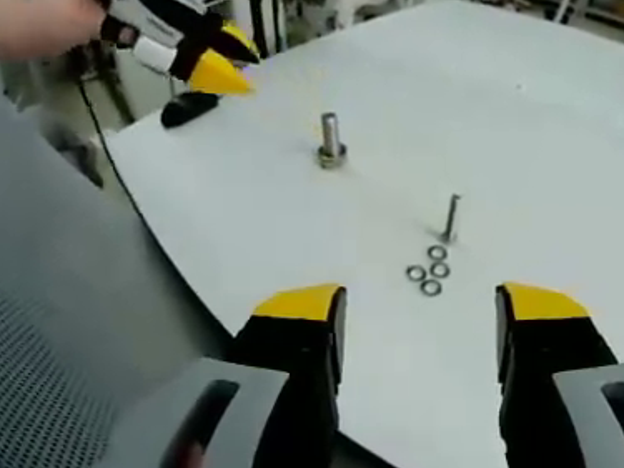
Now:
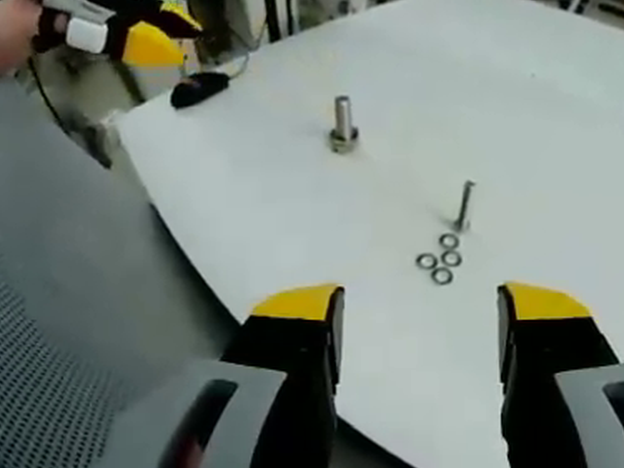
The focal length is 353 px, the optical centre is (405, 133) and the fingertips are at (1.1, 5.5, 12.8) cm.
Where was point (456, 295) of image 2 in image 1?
[446, 306]
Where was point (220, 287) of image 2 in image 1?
[211, 301]
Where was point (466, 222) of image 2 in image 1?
[453, 234]
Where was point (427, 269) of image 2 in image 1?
[416, 281]
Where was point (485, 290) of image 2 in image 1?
[474, 300]
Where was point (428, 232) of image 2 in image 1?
[416, 245]
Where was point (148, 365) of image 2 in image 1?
[143, 376]
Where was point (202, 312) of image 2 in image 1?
[194, 325]
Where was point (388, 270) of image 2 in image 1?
[378, 282]
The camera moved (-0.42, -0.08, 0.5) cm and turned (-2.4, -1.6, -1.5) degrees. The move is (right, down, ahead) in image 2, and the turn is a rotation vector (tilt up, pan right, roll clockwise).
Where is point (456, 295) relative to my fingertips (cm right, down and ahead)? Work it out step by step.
In image 1: (446, 306)
Lens distortion: too large to triangulate
Depth by eye ≈ 27.1 cm
Right of the camera ≈ 4.3 cm
Down from the camera ≈ 13.6 cm
From the fingertips = (right, down, depth) − fingertips = (4.3, 13.6, 27.1) − (1.1, 5.5, 12.8) = (3.2, 8.1, 14.3) cm
Between the fingers? no
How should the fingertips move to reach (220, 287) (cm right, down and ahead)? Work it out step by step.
In image 1: (211, 301)
Lens distortion: too large to triangulate
Depth by eye ≈ 25.9 cm
Right of the camera ≈ -16.4 cm
Down from the camera ≈ 13.7 cm
From the fingertips = (right, down, depth) − fingertips = (-16.4, 13.7, 25.9) − (1.1, 5.5, 12.8) = (-17.5, 8.2, 13.1) cm
Between the fingers? no
